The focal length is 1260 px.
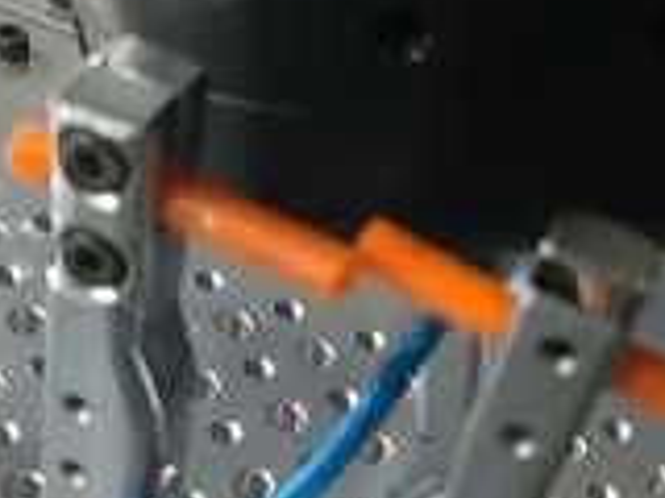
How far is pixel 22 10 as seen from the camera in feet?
1.168

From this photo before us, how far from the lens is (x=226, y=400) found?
268 millimetres

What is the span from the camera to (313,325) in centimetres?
28.9

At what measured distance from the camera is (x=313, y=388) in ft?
0.903

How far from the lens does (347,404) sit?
27.7 cm

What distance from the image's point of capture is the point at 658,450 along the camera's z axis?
0.917ft

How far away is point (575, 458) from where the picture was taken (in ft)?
0.904

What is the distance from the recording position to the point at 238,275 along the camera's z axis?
0.297 metres
